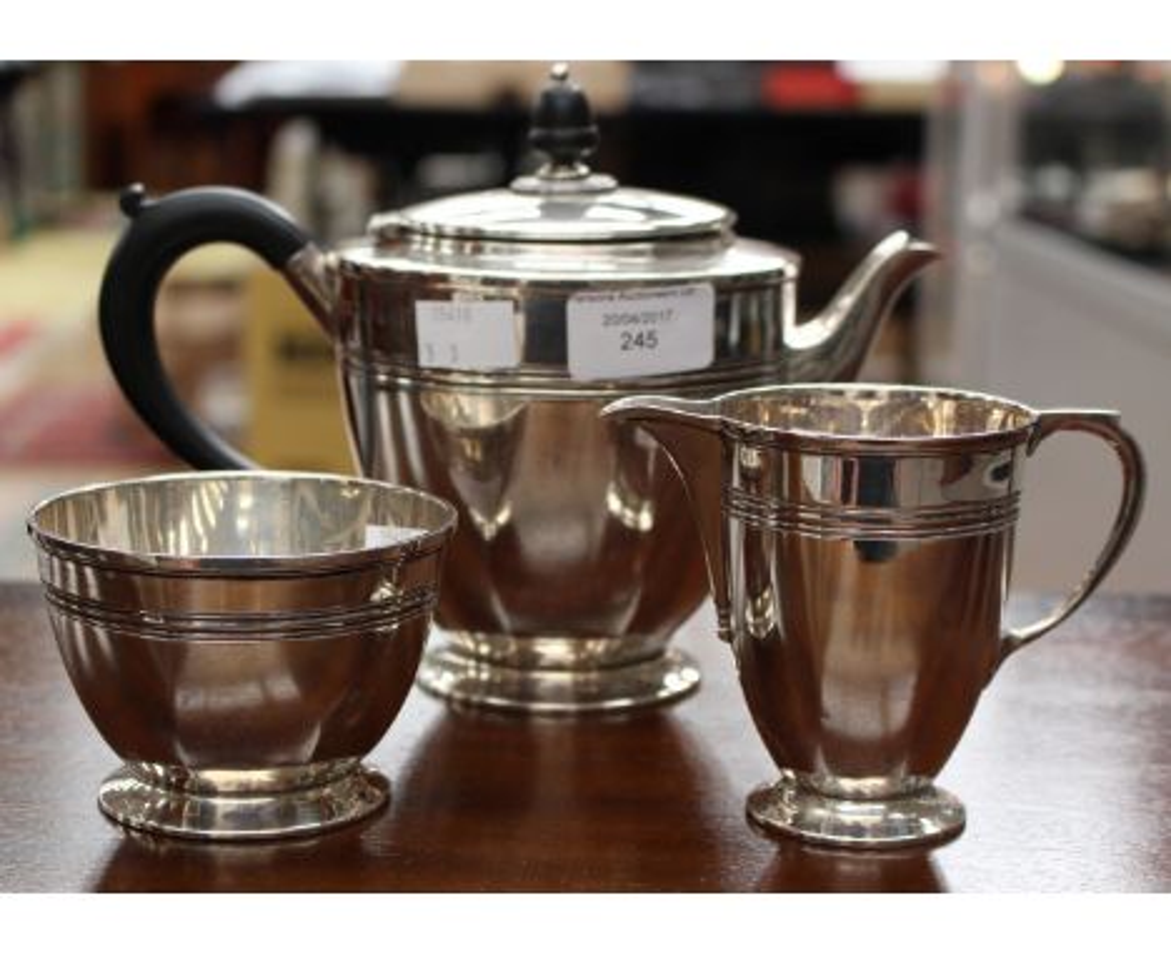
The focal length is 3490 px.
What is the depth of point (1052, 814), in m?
0.977
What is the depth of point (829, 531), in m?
0.928
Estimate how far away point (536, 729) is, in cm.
105.7
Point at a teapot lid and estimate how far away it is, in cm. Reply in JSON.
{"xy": [559, 193], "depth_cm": 108.7}
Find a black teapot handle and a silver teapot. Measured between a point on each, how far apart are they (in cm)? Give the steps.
Black teapot handle: at (141, 291), depth ≈ 109.0 cm
Silver teapot: at (521, 391), depth ≈ 104.3 cm
Difference in the image plane ≈ 12.4 cm
Depth difference = 109.0 − 104.3 = 4.7 cm
Distance = √(difference in the image plane² + depth difference²) = √(12.4² + 4.7²) = 13.3 cm
